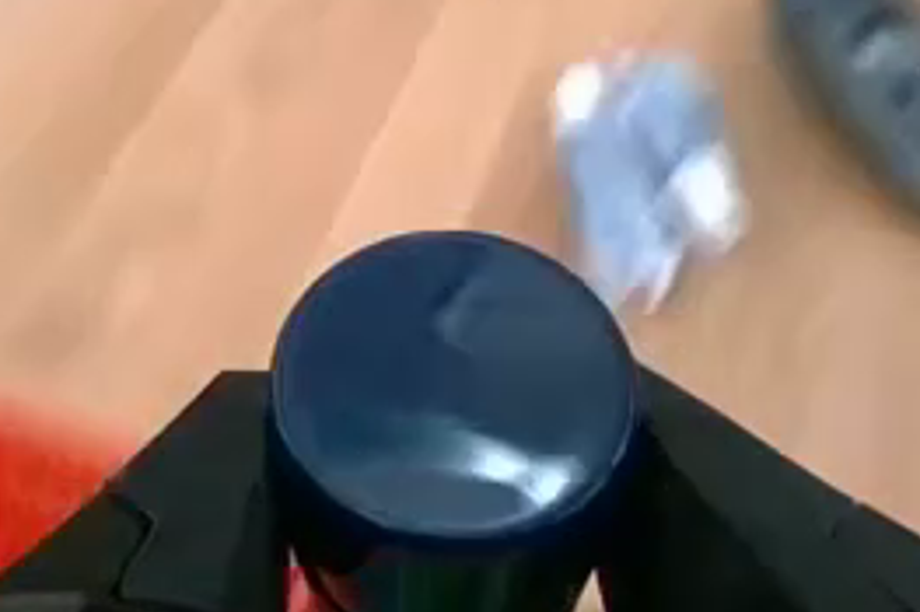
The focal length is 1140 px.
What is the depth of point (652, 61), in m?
0.430
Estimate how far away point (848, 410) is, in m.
0.339
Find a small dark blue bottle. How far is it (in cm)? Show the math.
Position in the image: (453, 368)
Edge pixels: (275, 458), (591, 563)
Apparent span = sqrt((591 - 275)**2 + (563 - 458)**2) = 333 px
Physical span ~ 2.5 cm
Depth = focal length * physical span / apparent span = 1140 * 2.5 / 333 = 8.6 cm
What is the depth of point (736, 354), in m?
0.355
